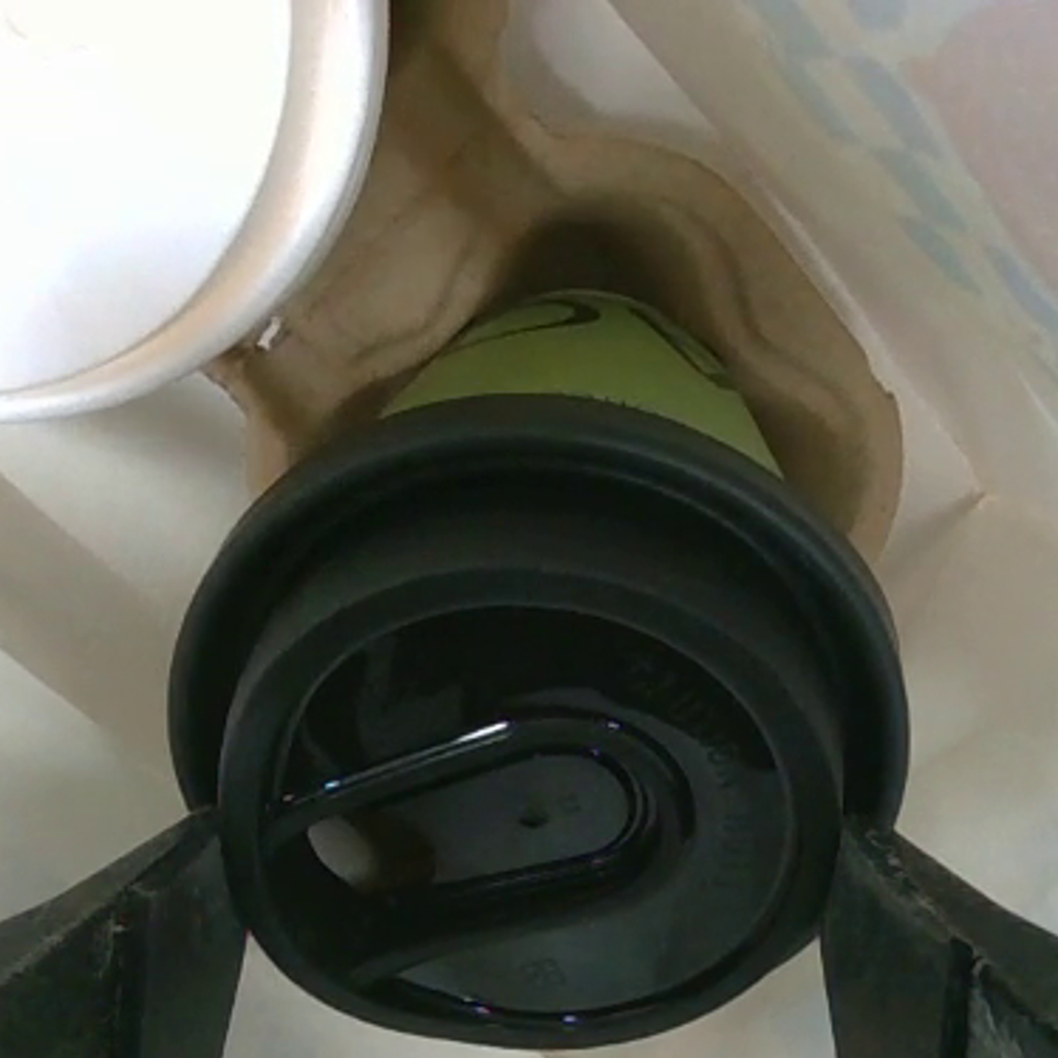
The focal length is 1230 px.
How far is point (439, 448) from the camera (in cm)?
12.9
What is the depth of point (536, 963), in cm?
15.1
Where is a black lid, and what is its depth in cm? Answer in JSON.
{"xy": [538, 680], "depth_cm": 13.5}
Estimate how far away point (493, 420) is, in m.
0.13
